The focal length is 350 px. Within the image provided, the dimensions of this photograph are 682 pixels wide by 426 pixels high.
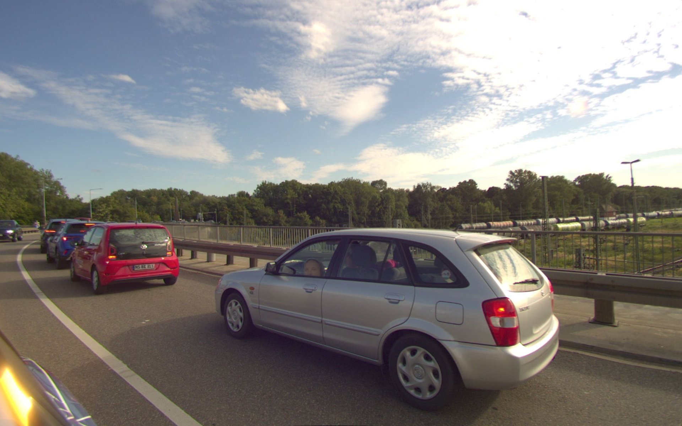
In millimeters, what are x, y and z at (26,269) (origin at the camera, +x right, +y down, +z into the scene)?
(-10091, 1849, 11557)

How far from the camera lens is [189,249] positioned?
12098 mm

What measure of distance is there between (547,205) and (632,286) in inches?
2280

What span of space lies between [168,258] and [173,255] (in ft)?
0.52

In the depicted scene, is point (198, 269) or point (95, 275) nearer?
point (95, 275)

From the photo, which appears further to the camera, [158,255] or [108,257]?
[158,255]

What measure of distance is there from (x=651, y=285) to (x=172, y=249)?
841 cm

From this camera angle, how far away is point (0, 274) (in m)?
10.4

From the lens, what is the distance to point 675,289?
12.9 feet

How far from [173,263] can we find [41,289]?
9.68ft

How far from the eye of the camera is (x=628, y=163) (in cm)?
2451

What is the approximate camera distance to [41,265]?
1297 cm

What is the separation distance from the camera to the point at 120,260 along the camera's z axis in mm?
7324

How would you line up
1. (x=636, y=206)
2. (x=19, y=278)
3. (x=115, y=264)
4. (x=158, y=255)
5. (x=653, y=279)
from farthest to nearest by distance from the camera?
(x=636, y=206), (x=19, y=278), (x=158, y=255), (x=115, y=264), (x=653, y=279)

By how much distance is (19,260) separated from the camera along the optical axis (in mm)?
14513

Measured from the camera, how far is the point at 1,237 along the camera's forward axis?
26319mm

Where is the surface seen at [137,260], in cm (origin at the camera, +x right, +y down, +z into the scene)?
(-419, 99, 750)

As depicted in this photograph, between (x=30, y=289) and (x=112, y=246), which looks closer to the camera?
(x=112, y=246)

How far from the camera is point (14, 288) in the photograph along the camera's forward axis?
8092 mm

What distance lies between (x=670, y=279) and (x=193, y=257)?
41.0 feet

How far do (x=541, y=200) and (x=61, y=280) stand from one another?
5984 cm

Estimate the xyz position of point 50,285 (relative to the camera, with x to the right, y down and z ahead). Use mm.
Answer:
(-6927, 1733, 8615)

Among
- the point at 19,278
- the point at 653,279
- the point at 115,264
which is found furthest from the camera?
the point at 19,278
